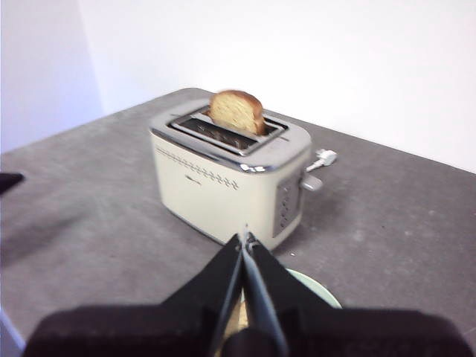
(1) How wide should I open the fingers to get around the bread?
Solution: Around 5.5 centimeters, I'd say.
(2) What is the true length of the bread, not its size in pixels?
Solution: Around 8.7 centimeters long.
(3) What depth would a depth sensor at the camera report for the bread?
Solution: 50.7 centimeters.
